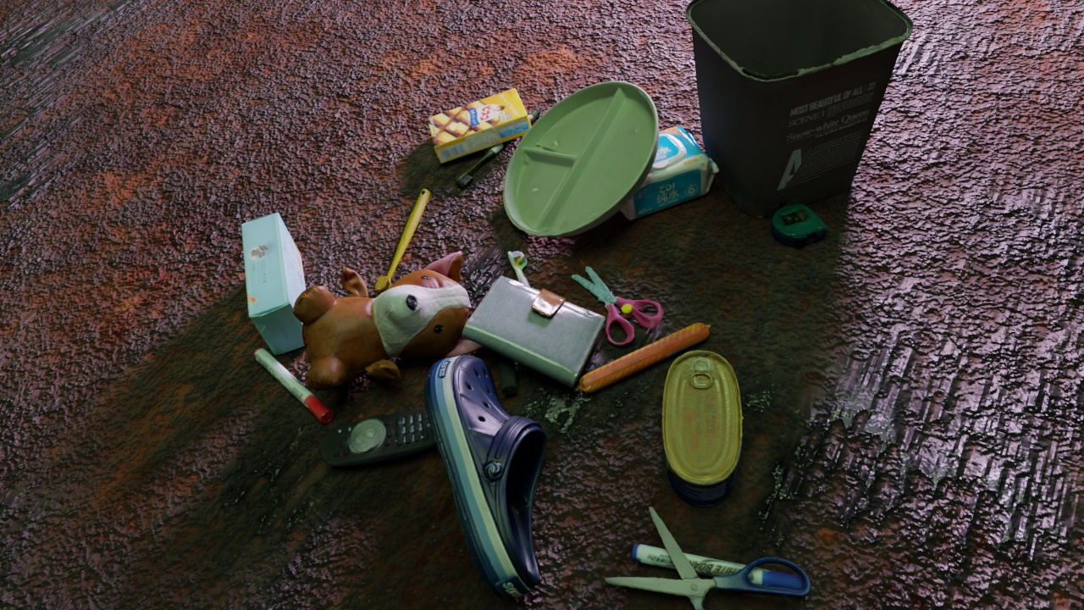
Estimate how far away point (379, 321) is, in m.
0.784
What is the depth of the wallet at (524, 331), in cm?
83.6
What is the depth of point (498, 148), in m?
1.099
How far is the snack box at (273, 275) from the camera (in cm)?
94.5
